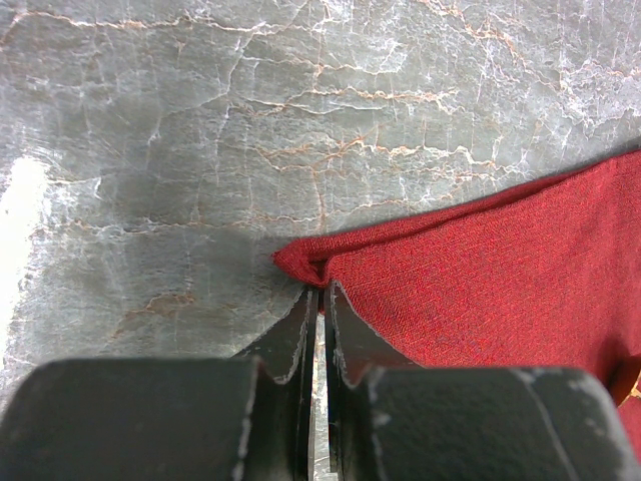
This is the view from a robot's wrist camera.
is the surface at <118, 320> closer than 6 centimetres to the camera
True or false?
false
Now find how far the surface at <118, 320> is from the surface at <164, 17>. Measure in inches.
They're about 3.6 inches apart.
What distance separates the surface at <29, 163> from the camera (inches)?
I'd say 4.1 inches.
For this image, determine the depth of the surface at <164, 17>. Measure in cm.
I'd estimate 11.3 centimetres.
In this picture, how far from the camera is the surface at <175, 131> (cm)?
About 12.0 centimetres.
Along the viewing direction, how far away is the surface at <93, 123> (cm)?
About 11.0 centimetres.
